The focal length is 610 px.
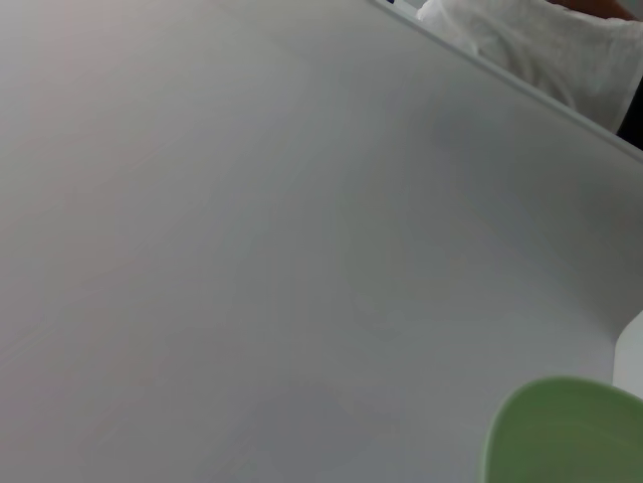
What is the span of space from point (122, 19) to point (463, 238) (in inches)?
14.38

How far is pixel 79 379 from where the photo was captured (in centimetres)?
38.8

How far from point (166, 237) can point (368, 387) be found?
0.603 feet

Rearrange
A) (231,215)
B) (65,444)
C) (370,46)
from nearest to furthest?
(65,444) < (231,215) < (370,46)

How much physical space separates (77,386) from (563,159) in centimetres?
49.4

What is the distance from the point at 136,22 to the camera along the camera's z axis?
1.857ft

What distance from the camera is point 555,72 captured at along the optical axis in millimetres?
749

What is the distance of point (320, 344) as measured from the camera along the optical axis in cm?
44.0

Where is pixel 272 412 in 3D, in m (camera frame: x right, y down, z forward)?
(-0.028, 0.111, 0.405)

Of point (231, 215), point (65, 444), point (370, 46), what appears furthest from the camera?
point (370, 46)

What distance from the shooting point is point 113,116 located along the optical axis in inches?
19.86

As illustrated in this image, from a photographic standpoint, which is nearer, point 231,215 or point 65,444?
point 65,444

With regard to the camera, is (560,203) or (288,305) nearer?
(288,305)

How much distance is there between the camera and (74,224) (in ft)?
1.46

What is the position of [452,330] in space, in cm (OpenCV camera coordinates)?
(10.6, 6.6, 47.1)

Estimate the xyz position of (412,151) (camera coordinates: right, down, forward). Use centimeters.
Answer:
(9.1, -8.6, 56.8)

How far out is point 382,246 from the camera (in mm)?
500

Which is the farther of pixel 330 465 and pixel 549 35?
pixel 549 35

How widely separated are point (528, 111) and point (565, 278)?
20.7 centimetres

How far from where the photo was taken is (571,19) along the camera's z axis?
0.73 meters

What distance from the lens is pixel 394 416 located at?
1.384 feet

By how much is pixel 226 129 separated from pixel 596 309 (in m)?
0.35

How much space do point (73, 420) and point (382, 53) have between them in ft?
1.49
